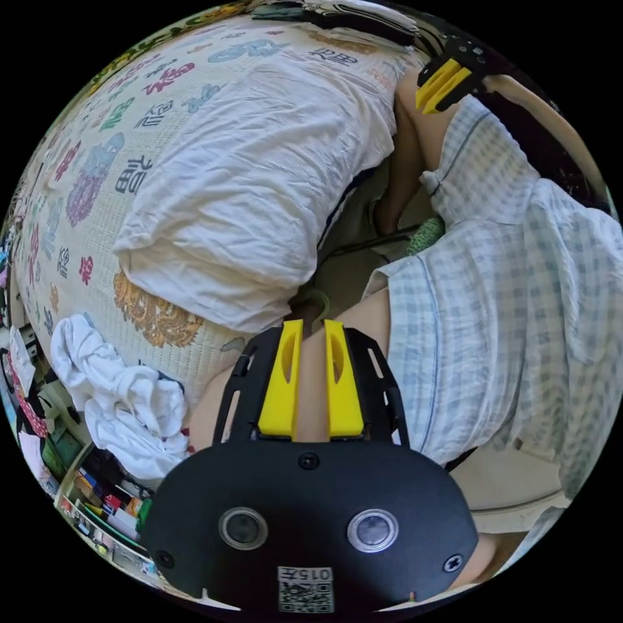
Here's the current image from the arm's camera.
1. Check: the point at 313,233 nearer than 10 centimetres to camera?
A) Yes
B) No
B
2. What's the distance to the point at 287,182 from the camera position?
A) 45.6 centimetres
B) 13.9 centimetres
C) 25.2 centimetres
C
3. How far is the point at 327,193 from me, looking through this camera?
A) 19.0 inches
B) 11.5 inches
B
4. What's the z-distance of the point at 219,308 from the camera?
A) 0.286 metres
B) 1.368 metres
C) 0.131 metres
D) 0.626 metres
A
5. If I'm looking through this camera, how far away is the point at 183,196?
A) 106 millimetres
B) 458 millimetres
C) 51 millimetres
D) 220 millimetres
D
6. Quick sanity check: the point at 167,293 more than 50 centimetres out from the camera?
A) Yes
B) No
B
